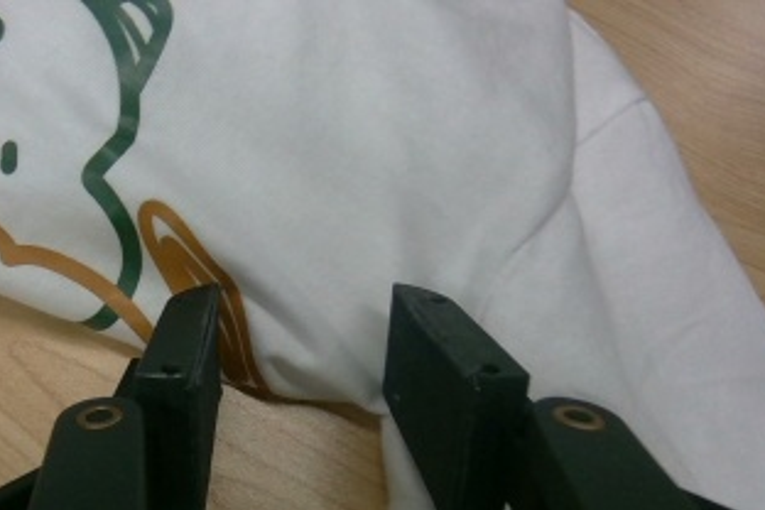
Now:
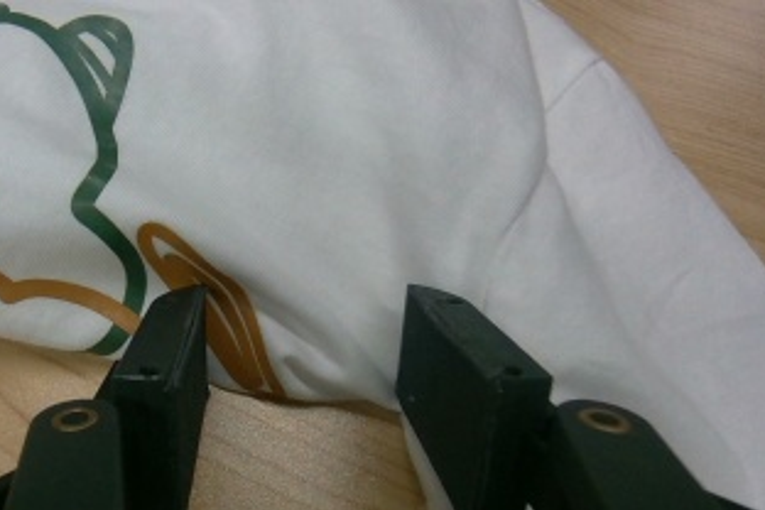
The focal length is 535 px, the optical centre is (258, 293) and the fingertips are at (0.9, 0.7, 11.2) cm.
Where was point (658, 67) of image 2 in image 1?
[707, 112]
